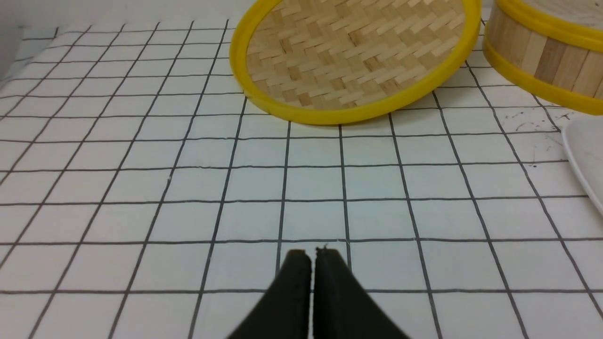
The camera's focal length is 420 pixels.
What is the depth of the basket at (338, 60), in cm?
42.2
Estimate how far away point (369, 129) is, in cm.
39.0
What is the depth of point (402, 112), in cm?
40.8
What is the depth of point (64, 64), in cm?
51.0
